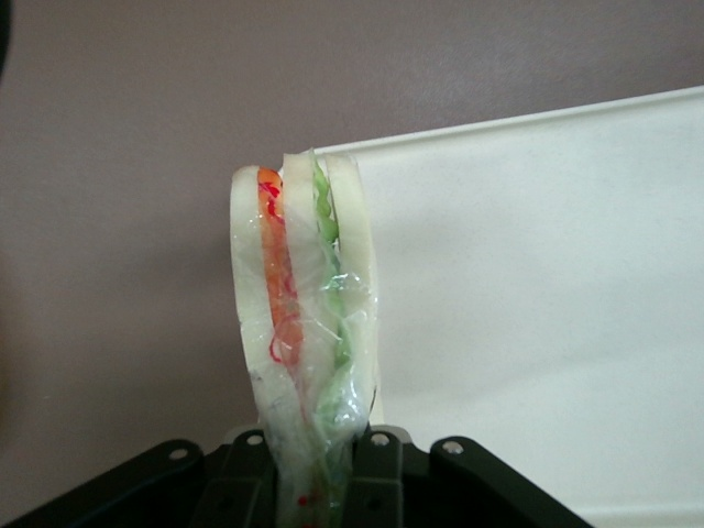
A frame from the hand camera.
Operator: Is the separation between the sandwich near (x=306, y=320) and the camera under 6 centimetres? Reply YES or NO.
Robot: NO
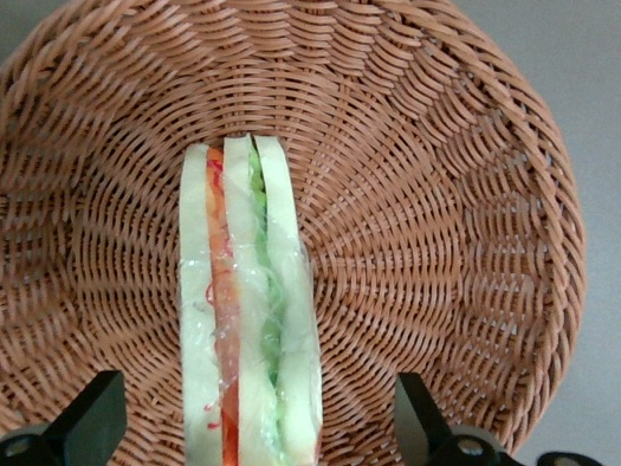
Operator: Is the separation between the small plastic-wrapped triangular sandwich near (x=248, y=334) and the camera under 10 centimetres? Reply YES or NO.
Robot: NO
